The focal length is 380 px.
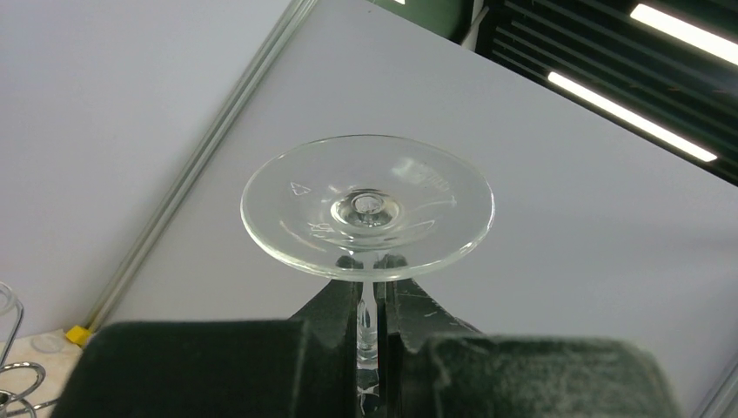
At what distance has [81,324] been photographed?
0.809m

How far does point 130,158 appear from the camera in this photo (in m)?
0.683

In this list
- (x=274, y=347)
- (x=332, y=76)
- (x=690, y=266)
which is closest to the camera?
(x=274, y=347)

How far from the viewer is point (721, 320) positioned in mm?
609

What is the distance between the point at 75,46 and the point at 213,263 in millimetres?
448

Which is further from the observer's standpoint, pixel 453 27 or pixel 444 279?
pixel 453 27

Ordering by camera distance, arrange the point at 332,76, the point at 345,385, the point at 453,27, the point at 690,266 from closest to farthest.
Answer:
the point at 345,385
the point at 690,266
the point at 332,76
the point at 453,27

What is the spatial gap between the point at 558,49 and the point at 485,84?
2.035 m

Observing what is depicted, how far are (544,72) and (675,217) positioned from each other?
2.317 m

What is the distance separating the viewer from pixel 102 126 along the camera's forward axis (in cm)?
60.5

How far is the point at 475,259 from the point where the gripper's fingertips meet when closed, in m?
0.575

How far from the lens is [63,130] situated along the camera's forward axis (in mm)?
556

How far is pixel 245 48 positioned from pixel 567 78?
246.1 centimetres

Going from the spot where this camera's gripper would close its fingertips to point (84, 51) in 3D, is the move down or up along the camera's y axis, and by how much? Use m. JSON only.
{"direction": "up", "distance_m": 0.240}

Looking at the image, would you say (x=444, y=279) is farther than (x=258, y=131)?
No

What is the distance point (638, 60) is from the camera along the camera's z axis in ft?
6.765

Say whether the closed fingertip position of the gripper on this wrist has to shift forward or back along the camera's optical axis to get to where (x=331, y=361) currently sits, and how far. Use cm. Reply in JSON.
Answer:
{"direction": "back", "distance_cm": 10.6}

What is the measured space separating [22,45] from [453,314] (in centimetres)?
73.7

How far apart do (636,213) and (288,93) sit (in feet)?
2.306

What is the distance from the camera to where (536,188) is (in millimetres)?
679

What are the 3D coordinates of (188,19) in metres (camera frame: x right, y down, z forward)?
(-0.314, -0.319, 0.627)

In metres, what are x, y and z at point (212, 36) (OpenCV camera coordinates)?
(-0.299, -0.318, 0.687)

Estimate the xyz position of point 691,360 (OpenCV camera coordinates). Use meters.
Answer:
(0.521, 0.249, 0.612)

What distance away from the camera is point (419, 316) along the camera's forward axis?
8.2 cm

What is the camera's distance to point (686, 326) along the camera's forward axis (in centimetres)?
61.7

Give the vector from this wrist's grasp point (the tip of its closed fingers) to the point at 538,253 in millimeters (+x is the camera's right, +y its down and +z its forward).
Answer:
(291, 61, 520)

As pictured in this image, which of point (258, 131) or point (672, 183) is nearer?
point (672, 183)
